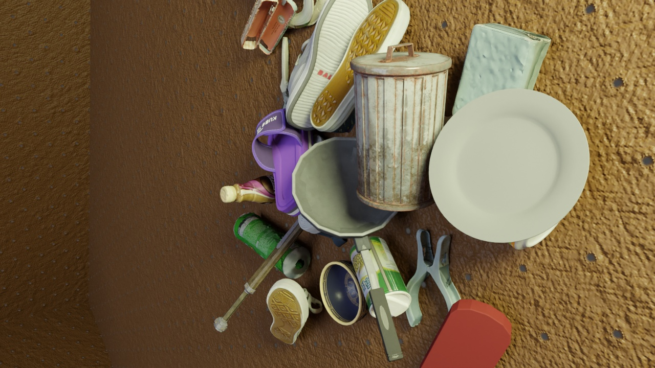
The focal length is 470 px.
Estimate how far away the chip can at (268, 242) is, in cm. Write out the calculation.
Edges: (238, 217), (307, 270)
Physical size parallel to the image plane ≈ 19.3 cm
Size in pixels = sqrt((307 - 238)^2 + (270 - 217)^2) = 87 px
Distance = focal length * physical size / size in pixels = 470 * 19.3 / 87 = 104.3 cm
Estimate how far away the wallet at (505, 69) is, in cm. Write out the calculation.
Edges: (476, 24), (453, 114)
Physical size parallel to the image plane ≈ 11.6 cm
Size in pixels = sqrt((476 - 453)^2 + (114 - 24)^2) = 93 px
Distance = focal length * physical size / size in pixels = 470 * 11.6 / 93 = 58.6 cm
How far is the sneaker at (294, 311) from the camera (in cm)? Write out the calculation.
Edges: (306, 289), (270, 331)
Physical size parallel to the image plane ≈ 11.6 cm
Size in pixels = sqrt((306 - 270)^2 + (331 - 289)^2) = 55 px
Distance = focal length * physical size / size in pixels = 470 * 11.6 / 55 = 99.1 cm
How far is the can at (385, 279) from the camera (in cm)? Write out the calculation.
Edges: (370, 237), (402, 313)
Physical size parallel to the image plane ≈ 13.3 cm
Size in pixels = sqrt((402 - 370)^2 + (313 - 237)^2) = 82 px
Distance = focal length * physical size / size in pixels = 470 * 13.3 / 82 = 76.2 cm
